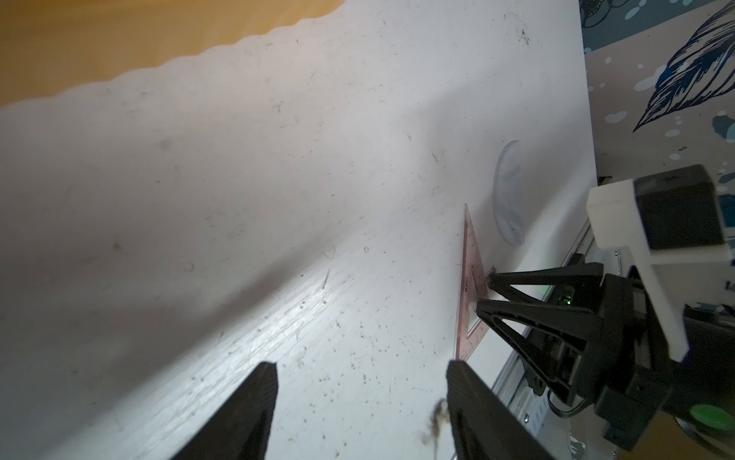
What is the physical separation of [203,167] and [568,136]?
0.444 m

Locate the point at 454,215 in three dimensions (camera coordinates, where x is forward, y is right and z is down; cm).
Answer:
(21.7, 7.7, -0.8)

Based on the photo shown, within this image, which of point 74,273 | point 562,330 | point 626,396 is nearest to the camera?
point 74,273

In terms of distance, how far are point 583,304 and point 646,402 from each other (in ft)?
0.258

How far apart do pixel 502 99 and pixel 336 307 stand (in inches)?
9.72

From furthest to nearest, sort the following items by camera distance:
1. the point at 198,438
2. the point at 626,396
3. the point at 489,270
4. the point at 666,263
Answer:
the point at 489,270
the point at 626,396
the point at 666,263
the point at 198,438

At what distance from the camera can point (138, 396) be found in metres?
0.103

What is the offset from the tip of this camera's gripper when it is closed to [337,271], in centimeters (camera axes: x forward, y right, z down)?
(5.8, -1.6, -2.5)

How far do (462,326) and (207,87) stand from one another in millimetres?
241

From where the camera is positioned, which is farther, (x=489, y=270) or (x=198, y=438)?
(x=489, y=270)

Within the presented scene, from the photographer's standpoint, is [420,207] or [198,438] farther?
[420,207]

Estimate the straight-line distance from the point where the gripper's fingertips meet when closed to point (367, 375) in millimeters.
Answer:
85

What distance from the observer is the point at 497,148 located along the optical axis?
0.833ft

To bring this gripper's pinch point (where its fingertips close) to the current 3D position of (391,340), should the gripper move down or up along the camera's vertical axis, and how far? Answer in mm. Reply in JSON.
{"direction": "down", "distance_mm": 25}

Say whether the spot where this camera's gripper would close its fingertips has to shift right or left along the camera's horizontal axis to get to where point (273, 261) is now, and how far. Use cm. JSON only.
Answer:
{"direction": "left", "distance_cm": 4.6}

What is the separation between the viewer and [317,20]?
0.140 m

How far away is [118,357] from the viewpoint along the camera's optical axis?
9.9 cm

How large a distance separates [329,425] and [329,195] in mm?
128

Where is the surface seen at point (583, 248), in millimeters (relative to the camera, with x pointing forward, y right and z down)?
(408, 349, 35)

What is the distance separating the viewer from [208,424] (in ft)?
0.214

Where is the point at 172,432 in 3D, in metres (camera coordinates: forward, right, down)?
(0.109, -0.081, 0.083)

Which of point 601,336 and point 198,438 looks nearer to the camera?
point 198,438

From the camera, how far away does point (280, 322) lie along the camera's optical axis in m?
0.135

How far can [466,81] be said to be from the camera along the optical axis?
0.221m

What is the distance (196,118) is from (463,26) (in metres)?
0.218

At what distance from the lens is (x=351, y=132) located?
155 mm

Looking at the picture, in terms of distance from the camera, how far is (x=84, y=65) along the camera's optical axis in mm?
90
